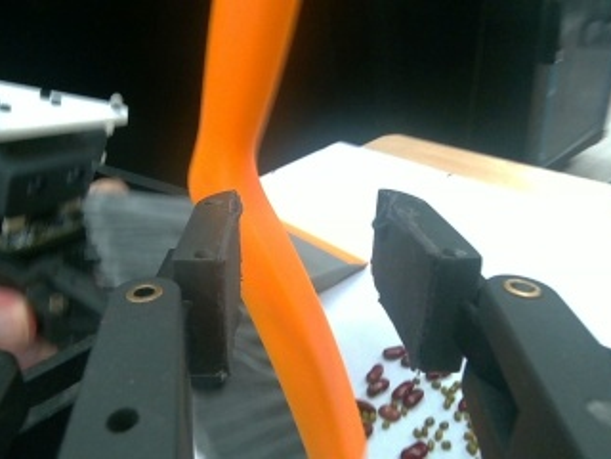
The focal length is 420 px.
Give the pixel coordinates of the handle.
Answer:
(266, 238)

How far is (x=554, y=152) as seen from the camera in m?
1.650

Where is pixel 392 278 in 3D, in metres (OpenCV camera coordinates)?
(0.018, 0.010, 0.090)

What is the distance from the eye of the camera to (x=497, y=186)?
0.486 meters

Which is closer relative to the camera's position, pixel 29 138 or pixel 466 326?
pixel 466 326

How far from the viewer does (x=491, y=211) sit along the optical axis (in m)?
0.425

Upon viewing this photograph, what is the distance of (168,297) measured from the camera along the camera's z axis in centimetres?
6.8

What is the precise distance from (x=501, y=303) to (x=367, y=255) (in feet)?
1.079

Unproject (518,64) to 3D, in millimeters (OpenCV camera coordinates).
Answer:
(648, -506, 1308)

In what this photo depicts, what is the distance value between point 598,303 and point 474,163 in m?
0.278

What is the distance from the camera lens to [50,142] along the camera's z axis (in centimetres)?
16.6

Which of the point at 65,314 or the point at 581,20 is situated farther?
the point at 581,20

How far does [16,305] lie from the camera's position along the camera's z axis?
14.7cm

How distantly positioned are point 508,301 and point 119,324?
0.199 feet

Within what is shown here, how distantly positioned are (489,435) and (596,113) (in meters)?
2.148

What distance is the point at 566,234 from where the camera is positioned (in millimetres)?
377

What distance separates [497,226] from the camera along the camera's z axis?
0.401 metres

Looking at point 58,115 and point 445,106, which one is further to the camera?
point 445,106
